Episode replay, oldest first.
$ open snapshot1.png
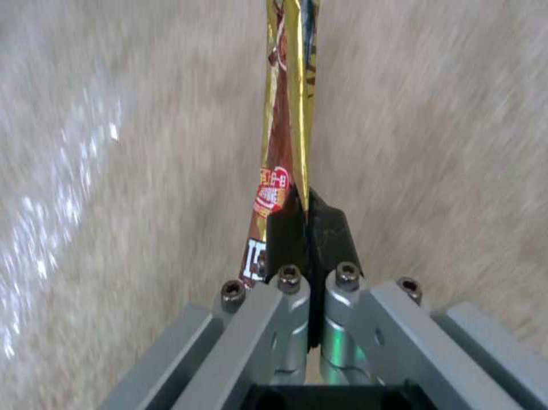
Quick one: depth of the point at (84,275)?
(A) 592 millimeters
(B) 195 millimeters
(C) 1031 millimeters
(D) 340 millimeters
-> B
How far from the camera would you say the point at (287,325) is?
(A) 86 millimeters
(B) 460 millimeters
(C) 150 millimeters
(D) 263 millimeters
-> A
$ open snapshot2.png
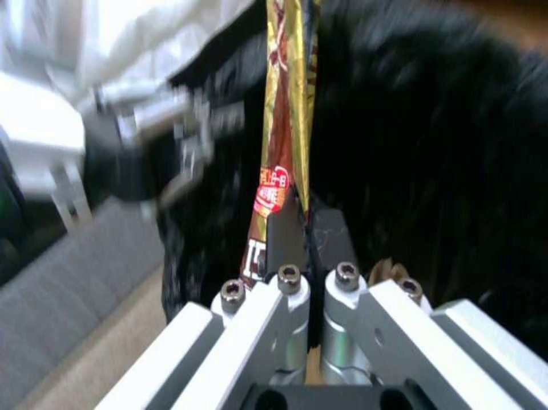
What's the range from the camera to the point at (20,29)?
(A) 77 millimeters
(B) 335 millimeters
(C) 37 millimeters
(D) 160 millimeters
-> B
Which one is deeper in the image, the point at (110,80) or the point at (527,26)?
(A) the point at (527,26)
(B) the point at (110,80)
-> A
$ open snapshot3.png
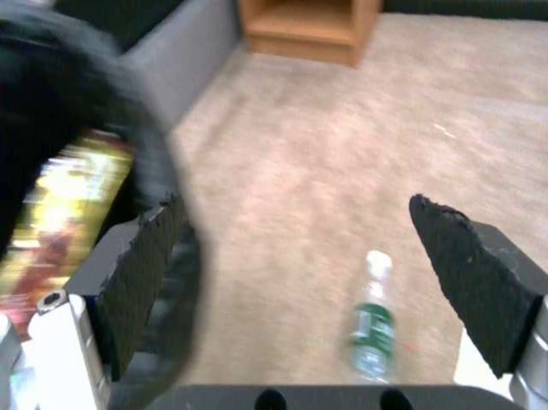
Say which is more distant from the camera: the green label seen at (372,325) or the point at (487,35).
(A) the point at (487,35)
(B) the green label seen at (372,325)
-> A
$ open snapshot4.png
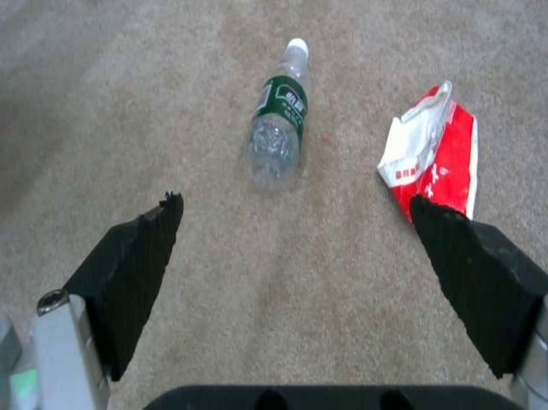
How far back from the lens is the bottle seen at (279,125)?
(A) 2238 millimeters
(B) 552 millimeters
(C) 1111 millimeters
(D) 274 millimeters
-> D
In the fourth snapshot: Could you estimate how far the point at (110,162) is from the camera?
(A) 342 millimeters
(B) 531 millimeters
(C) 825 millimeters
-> A
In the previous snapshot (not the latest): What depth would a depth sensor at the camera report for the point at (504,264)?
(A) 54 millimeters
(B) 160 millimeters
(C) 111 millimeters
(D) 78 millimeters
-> D
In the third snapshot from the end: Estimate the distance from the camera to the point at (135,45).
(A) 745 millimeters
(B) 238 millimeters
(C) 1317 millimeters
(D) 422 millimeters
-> D
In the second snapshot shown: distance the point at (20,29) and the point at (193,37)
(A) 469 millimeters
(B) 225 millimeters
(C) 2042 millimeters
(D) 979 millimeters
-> B
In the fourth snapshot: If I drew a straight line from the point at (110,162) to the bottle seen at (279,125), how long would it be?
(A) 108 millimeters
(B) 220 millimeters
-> B
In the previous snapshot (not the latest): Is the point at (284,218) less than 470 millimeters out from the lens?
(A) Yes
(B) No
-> B
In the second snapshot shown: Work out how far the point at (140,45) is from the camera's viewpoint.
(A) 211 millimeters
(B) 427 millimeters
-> B
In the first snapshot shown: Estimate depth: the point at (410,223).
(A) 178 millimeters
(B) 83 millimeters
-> A
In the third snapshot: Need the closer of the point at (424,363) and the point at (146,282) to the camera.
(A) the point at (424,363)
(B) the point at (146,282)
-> B
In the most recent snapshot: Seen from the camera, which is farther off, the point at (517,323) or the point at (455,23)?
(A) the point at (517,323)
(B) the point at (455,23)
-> B
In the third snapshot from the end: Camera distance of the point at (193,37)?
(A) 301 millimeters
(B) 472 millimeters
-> B
